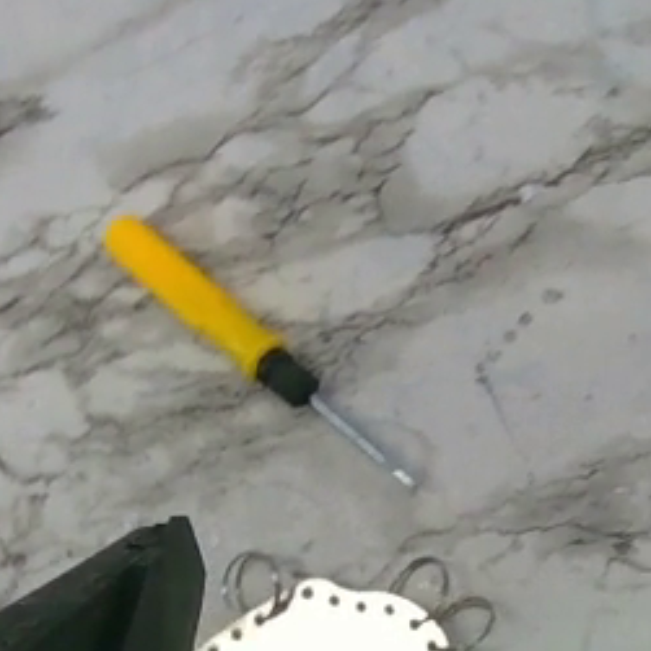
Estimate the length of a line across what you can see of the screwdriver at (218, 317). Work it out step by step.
Actual span: about 14.1 cm
Opposite edges: (113, 227), (413, 486)
Apparent span = sqrt((413 - 113)^2 + (486 - 227)^2) = 396 px
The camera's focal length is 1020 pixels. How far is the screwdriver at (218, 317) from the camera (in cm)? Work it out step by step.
Depth = focal length * actual span / apparent span = 1020 * 14.1 / 396 = 36.3 cm
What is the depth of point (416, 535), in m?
0.335
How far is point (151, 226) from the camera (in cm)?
37.3
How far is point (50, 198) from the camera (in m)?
0.383
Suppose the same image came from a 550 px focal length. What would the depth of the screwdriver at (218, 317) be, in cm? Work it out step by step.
Depth = focal length * actual span / apparent span = 550 * 14.1 / 396 = 19.6 cm
